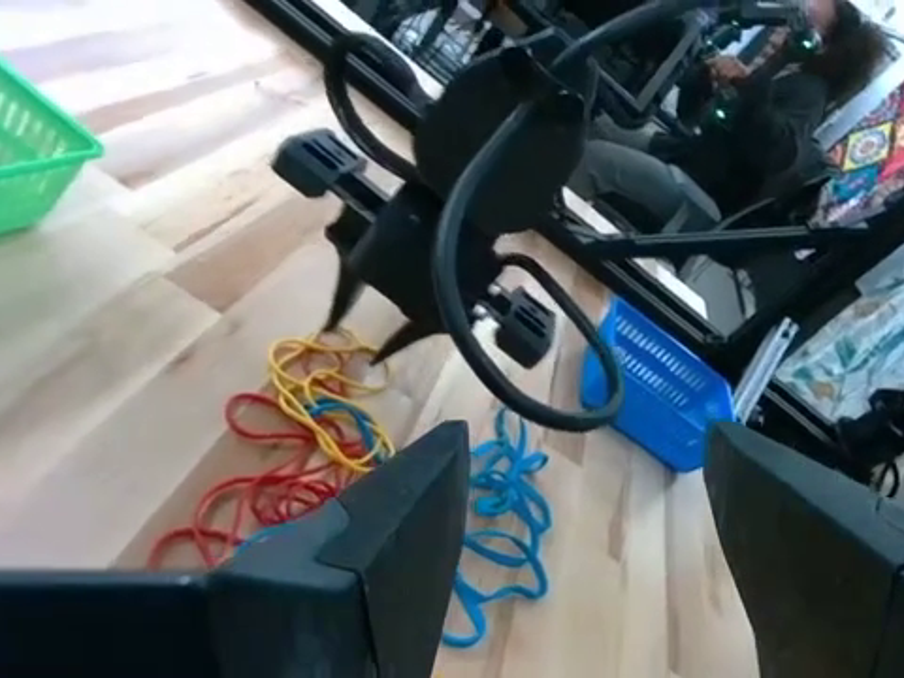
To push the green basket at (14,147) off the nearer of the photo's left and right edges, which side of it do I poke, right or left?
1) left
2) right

2

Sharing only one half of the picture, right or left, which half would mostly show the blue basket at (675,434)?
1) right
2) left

1

